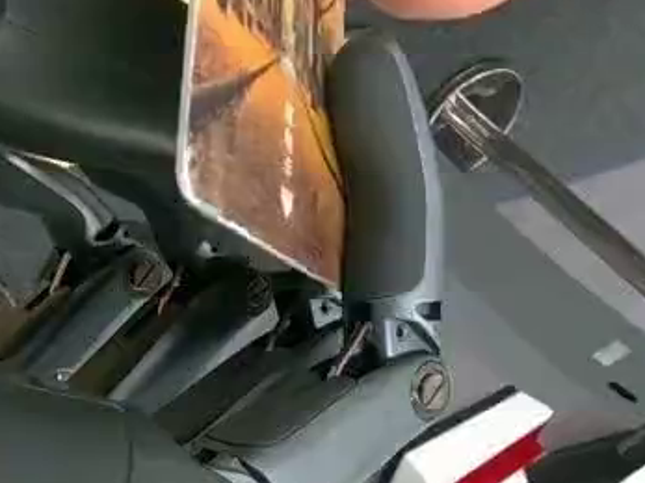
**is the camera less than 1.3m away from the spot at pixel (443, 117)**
No.

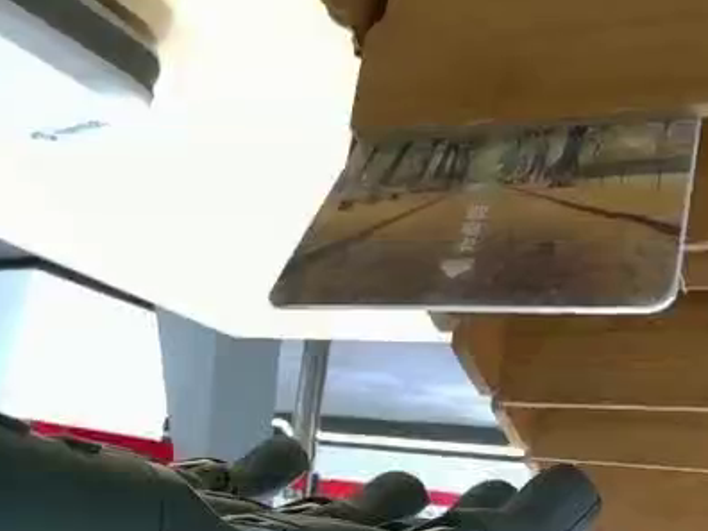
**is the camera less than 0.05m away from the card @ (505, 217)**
No.

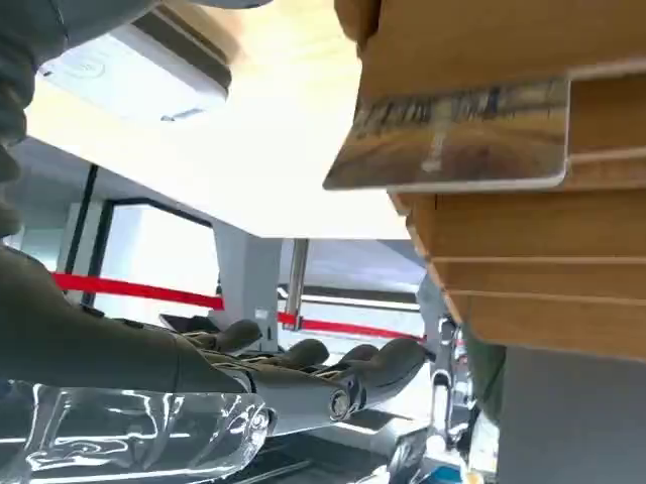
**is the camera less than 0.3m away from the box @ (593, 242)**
Yes.

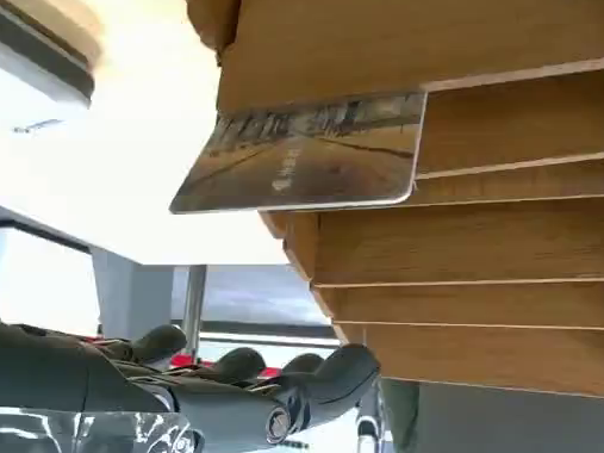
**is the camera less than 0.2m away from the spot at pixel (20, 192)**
No.

